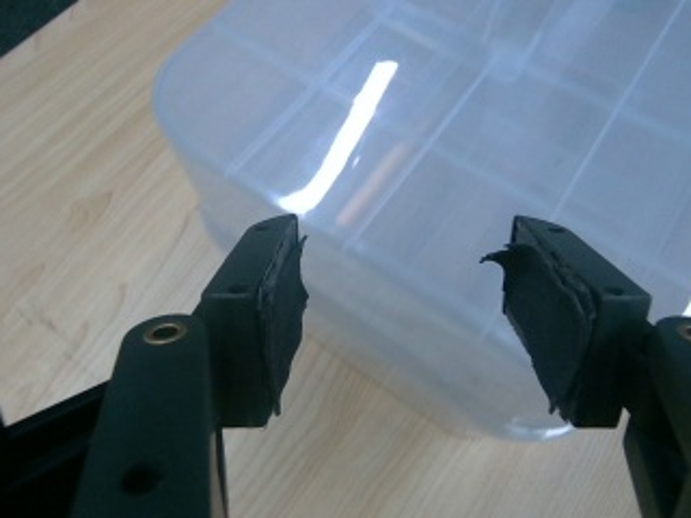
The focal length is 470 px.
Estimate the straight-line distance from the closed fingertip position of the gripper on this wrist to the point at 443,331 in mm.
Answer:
196

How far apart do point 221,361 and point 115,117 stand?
14.34 inches

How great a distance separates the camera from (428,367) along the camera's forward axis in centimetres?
28.4

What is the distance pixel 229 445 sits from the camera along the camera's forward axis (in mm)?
278

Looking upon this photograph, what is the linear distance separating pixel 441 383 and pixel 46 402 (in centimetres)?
24.2

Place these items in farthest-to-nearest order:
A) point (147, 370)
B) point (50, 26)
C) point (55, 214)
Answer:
point (50, 26) > point (55, 214) > point (147, 370)

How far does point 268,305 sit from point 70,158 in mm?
356

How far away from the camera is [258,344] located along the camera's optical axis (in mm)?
83

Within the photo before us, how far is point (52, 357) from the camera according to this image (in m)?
0.307

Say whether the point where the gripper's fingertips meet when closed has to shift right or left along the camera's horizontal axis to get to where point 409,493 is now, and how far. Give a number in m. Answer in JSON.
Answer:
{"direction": "right", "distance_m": 0.025}

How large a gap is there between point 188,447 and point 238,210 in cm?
27.3

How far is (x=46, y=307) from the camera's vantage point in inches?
12.67

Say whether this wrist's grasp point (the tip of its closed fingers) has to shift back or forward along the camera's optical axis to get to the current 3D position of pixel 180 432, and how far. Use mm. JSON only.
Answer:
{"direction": "back", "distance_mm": 50}

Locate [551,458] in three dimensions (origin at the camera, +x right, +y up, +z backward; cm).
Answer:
(11.9, -11.5, -26.3)

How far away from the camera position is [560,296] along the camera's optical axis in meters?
0.088

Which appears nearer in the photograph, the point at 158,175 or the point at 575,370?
the point at 575,370

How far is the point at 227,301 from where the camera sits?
0.081 m

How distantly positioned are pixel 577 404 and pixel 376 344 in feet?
0.700

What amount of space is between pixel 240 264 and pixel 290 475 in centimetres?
21.6

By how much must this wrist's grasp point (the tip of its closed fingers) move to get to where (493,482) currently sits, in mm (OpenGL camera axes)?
(73, -131, -153)

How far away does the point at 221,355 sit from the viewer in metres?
0.084

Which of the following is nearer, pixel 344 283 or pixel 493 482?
pixel 493 482

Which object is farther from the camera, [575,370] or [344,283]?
[344,283]

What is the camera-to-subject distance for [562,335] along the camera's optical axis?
8.7 centimetres

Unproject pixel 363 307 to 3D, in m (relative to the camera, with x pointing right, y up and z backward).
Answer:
(0.012, -0.031, -0.301)

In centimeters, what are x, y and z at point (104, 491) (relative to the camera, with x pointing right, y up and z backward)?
(-2.5, -2.4, -5.0)

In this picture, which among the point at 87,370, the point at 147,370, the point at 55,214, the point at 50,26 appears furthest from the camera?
the point at 50,26
